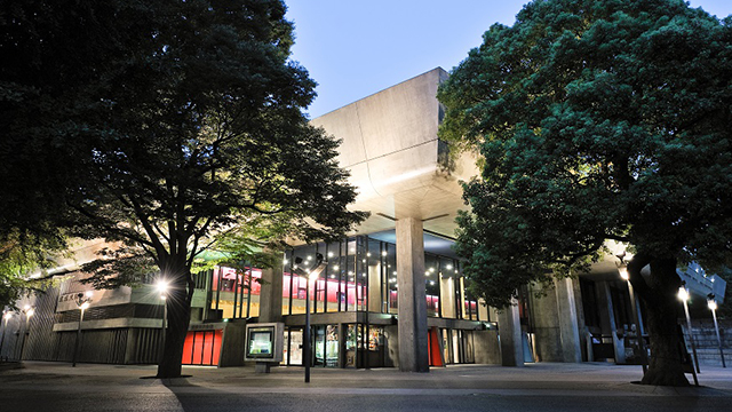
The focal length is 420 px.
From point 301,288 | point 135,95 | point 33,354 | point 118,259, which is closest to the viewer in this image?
point 135,95

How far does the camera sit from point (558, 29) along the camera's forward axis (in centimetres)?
1347

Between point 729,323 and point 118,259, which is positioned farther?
point 729,323

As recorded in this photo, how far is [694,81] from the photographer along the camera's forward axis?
384 inches

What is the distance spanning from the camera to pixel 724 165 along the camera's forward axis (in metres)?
9.80

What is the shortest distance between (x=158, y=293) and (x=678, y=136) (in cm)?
3285

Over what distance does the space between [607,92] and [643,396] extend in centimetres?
747

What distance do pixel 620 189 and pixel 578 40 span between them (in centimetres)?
433

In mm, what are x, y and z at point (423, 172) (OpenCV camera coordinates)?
(2666, -1558, 19531)

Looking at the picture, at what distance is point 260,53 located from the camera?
497 inches

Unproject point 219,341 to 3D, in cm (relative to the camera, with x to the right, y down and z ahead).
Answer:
(-1034, 954, 2978)

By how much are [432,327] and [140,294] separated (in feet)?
70.7

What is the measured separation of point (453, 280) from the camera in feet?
111

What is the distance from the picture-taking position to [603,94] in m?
10.6

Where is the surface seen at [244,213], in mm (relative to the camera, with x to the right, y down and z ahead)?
(-4827, 295, 16766)

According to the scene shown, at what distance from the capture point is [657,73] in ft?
34.0

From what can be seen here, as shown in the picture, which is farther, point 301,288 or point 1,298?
point 301,288

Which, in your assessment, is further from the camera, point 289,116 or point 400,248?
point 400,248

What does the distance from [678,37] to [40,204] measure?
13.9m

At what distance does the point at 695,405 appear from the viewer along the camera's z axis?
8664mm

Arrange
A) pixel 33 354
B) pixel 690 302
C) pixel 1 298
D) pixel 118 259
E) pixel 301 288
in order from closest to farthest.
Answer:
pixel 118 259 → pixel 1 298 → pixel 301 288 → pixel 33 354 → pixel 690 302

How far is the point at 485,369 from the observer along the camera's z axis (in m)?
25.3

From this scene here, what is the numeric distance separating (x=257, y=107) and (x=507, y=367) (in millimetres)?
23043
